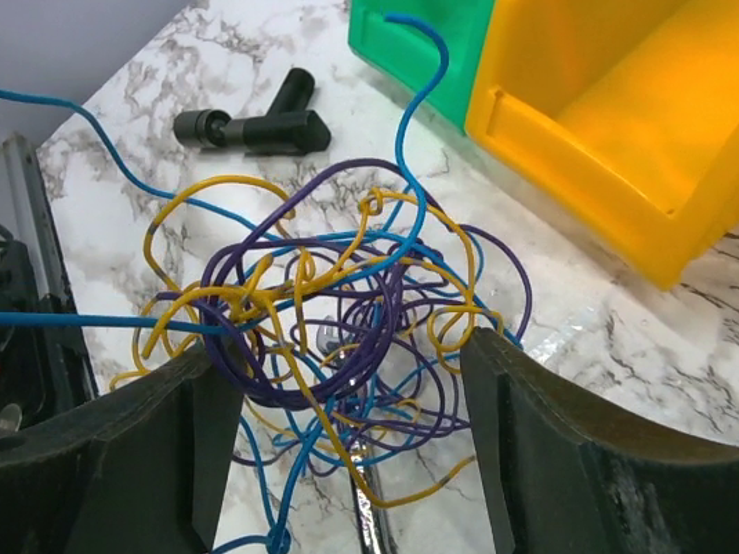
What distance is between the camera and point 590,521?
2.53 inches

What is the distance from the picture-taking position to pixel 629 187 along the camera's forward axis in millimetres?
194

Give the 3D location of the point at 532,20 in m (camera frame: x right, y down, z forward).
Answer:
(0.068, -0.108, 0.224)

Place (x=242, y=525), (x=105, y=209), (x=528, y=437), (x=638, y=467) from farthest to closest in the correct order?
(x=105, y=209) → (x=242, y=525) → (x=528, y=437) → (x=638, y=467)

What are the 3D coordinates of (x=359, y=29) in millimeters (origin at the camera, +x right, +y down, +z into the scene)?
(-6, -147, 319)

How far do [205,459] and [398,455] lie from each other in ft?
0.450

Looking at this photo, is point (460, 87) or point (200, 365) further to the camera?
point (460, 87)

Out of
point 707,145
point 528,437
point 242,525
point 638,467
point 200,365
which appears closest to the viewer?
point 638,467

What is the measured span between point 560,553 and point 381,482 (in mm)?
168

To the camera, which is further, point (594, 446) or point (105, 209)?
point (105, 209)

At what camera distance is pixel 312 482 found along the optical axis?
250 mm

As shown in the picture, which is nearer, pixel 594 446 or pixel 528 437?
pixel 594 446

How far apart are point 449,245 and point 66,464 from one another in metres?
0.224

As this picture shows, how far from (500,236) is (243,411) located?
15.9 cm

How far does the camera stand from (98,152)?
49.0cm

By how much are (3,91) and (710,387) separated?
65.8 centimetres

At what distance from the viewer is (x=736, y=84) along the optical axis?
236 millimetres

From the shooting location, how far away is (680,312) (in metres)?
0.209

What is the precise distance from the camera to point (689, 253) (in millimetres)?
180

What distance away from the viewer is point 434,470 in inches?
8.92

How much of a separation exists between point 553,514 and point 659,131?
22.0cm

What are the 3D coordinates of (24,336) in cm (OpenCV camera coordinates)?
(-25.2, 4.3, 39.4)

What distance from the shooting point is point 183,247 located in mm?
371
